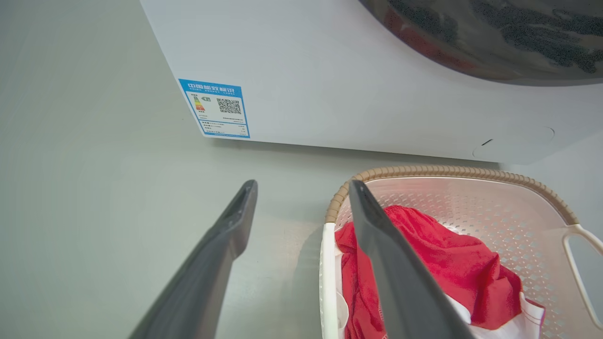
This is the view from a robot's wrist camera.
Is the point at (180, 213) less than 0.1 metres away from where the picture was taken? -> No.
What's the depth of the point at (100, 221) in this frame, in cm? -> 31.2
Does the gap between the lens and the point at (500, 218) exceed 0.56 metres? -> No.
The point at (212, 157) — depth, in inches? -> 14.9
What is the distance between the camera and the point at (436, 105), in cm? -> 27.3
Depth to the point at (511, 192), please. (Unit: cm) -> 26.6
